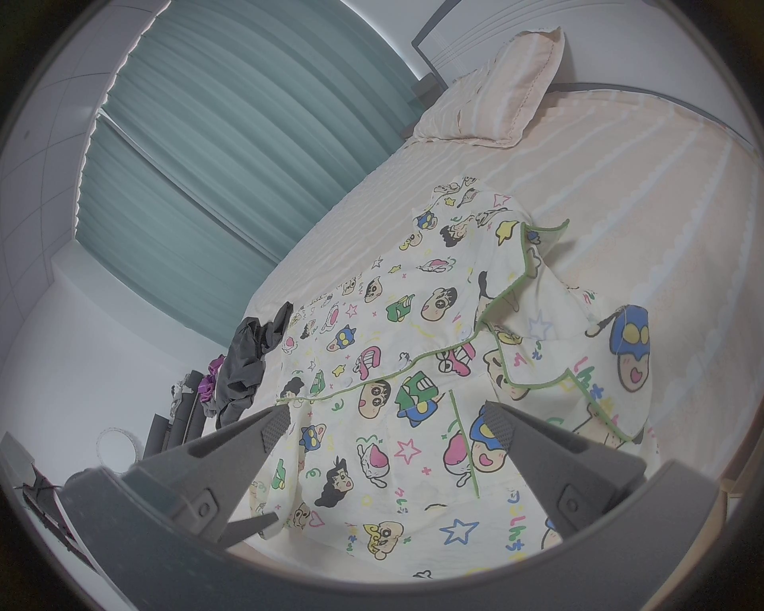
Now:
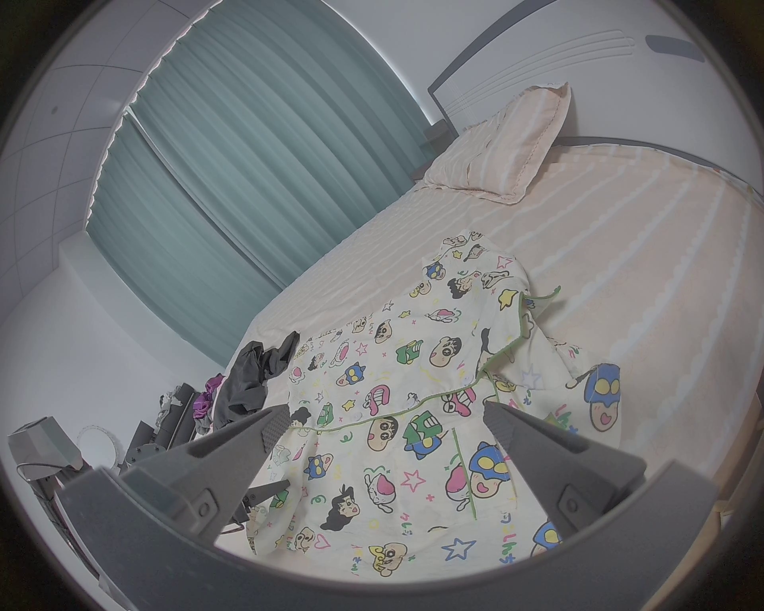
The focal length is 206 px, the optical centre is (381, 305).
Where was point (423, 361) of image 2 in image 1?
[415, 317]
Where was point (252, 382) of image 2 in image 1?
[249, 358]
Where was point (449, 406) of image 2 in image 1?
[445, 365]
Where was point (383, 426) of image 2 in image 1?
[375, 391]
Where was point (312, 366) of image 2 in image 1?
[304, 335]
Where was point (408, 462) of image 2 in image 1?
[402, 430]
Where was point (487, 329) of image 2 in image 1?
[485, 272]
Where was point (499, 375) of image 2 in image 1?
[502, 326]
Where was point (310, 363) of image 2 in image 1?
[303, 331]
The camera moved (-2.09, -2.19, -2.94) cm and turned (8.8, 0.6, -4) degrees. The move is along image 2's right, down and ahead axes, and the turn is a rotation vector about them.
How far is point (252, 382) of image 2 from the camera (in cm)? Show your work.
In image 1: (249, 358)
Lens distortion: too large to triangulate
Estimated depth ≈ 52.8 cm
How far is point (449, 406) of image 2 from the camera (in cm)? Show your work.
In image 1: (445, 365)
Lens distortion: too large to triangulate
Estimated depth ≈ 20.9 cm
